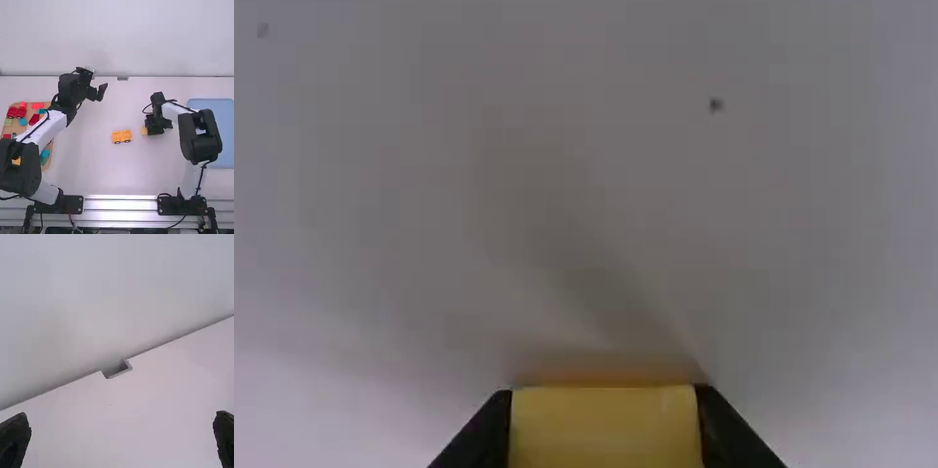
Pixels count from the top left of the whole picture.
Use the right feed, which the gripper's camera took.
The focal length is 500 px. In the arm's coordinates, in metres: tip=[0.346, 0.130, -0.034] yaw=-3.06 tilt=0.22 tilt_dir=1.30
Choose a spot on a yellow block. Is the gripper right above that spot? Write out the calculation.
Yellow block: pixel (605, 464)
Spot straight below the gripper: (610, 417)
Gap right in the picture ≈ 0.000 m
Gap up in the picture ≈ 0.006 m (as if seen from straight overhead; perspective puts the point's pixel below the landing spot)
Picture right, in the arm's axes = (cos(yaw), sin(yaw)) = (cos(-3.06), sin(-3.06)) = (-0.997, -0.082)
Picture up, in the arm's axes = (-sin(yaw), cos(yaw)) = (0.082, -0.997)
Move = gap right × picture right + gap up × picture up = 0.000 × (-0.997, -0.082) + 0.006 × (0.082, -0.997) = (0.000, -0.006) m
Target = tip + move = (0.346, 0.130) + (0.000, -0.006) = (0.346, 0.124) m
Length of the move = √(0.000² + (-0.006)²) = 0.006 m
Lined up (within 0.02 m)? 0.006 < 0.02, so yes
